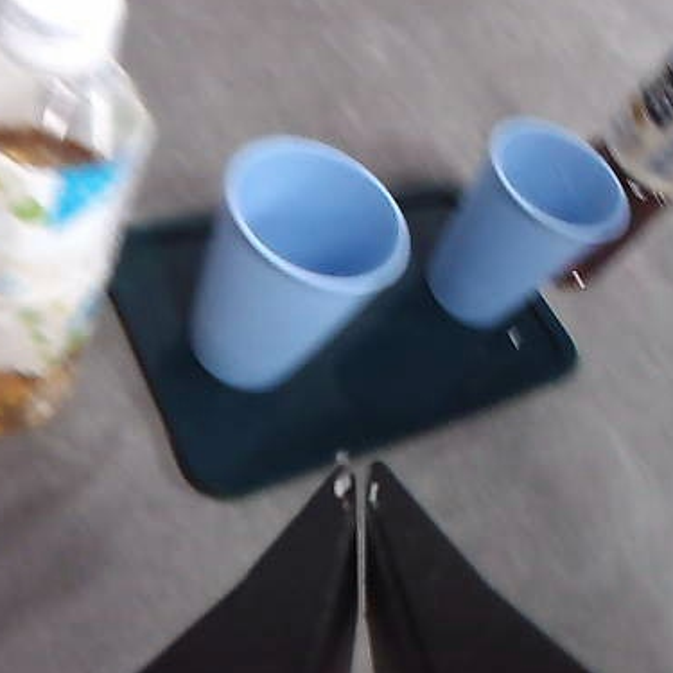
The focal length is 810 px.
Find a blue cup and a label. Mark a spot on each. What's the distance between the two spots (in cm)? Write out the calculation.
Blue cup: pixel (309, 234), depth ≈ 40.6 cm
Label: pixel (15, 239), depth ≈ 25.3 cm
Gap in the image plane ≈ 8.2 cm
Depth gap = 40.6 − 25.3 = 15.3 cm
Distance = √(gap in the image plane² + depth gap²) = √(8.2² + 15.3²) = 17.4 cm
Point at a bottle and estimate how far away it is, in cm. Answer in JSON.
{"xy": [34, 130], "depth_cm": 23.4}
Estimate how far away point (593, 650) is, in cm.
40.9
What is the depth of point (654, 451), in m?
0.512
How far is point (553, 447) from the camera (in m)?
0.480
